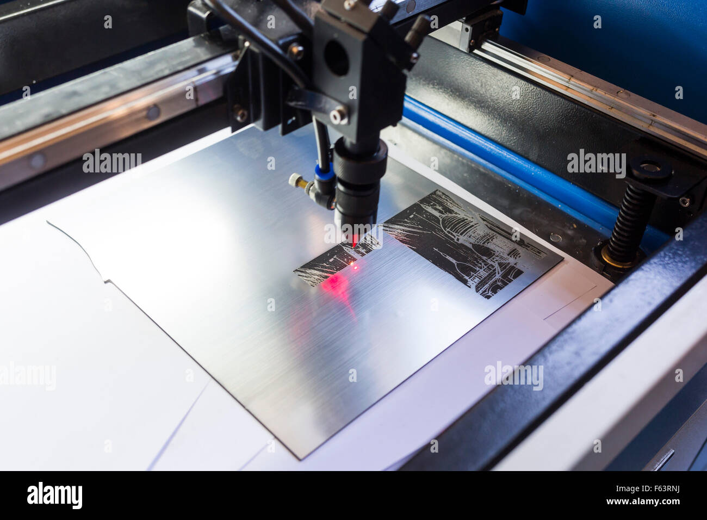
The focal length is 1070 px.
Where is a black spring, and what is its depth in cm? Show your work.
Pixel: (631, 224)
Edge pixels: (619, 261), (642, 190)
Size in the image = sqrt((642 - 619)^2 + (261 - 190)^2) = 75 px
Real size ≈ 4.9 cm
Depth = focal length * real size / size in the image = 1070 * 4.9 / 75 = 69.9 cm
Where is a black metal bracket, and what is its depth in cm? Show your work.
Pixel: (317, 104)
Edge pixels: (287, 93), (347, 115)
Size in the image = sqrt((347 - 287)^2 + (115 - 93)^2) = 64 px
Real size ≈ 3.3 cm
Depth = focal length * real size / size in the image = 1070 * 3.3 / 64 = 55.2 cm
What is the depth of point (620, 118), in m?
0.712
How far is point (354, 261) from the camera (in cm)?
72.1
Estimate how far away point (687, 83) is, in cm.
73.7
